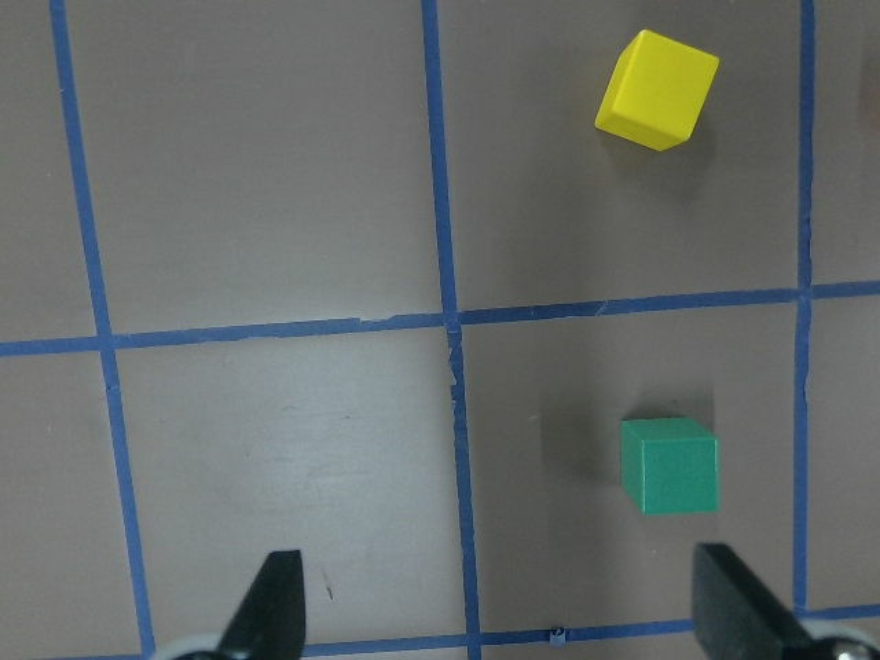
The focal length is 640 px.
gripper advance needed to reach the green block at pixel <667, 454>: 23.5 cm.
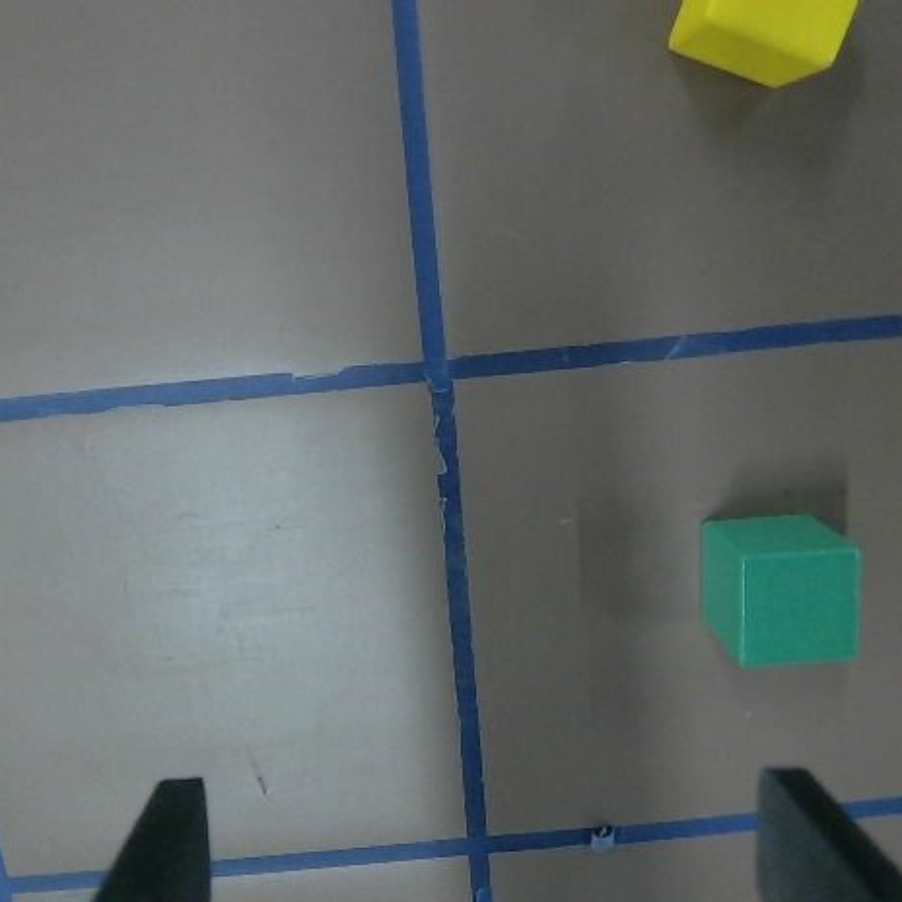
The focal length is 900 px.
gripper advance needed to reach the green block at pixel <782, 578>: 20.3 cm.
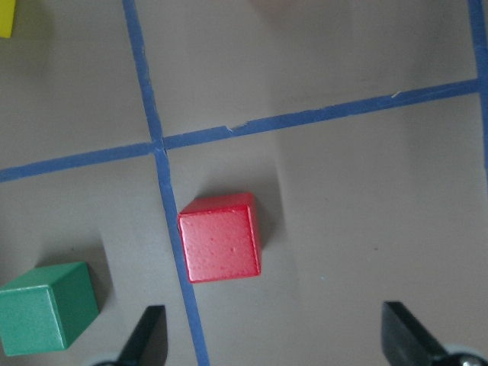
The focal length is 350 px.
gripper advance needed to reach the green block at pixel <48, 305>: 7.9 cm.
